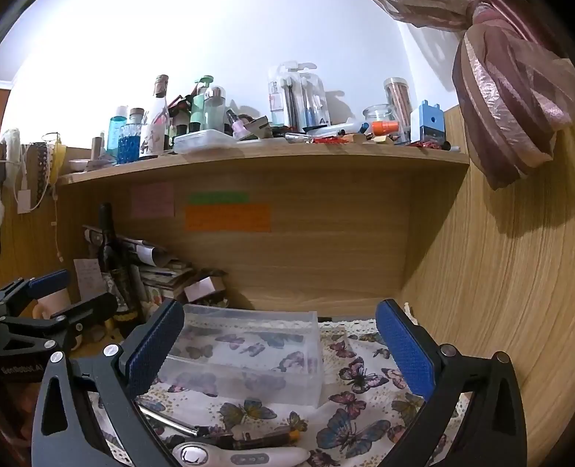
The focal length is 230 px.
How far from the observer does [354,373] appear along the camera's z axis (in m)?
0.32

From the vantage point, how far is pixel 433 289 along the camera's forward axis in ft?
1.14

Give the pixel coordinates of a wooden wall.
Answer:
[488, 289]

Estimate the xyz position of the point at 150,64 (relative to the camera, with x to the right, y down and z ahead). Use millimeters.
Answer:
(-406, -518, 453)

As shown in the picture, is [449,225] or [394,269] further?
[394,269]

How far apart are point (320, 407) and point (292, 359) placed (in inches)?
4.73

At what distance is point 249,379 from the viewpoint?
0.25 m

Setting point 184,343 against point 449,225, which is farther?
point 184,343

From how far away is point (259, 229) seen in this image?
504 millimetres

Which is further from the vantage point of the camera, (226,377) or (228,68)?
(228,68)

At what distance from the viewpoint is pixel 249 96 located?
0.47 metres

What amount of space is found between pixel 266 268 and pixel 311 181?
0.22 metres

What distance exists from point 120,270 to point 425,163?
0.56 m

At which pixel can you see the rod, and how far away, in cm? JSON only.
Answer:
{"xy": [168, 418], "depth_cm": 20.2}

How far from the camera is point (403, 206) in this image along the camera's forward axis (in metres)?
0.47

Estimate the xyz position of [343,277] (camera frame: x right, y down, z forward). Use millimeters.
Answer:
(131, 102, 511)

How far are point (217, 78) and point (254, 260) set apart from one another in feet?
1.53

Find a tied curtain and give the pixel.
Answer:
[507, 105]

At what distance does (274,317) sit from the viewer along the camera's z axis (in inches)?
16.28

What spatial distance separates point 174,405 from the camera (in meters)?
0.23
